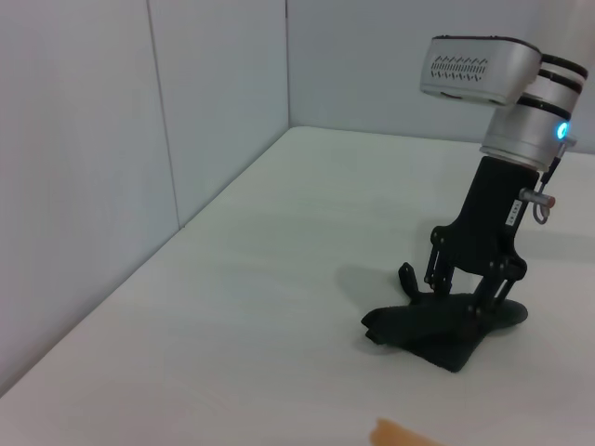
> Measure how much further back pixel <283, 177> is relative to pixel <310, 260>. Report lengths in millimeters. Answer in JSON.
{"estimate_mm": 187}
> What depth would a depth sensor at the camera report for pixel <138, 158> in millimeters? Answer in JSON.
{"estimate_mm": 597}
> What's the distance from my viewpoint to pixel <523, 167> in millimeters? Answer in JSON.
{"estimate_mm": 433}
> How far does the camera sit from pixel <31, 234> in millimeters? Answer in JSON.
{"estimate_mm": 482}
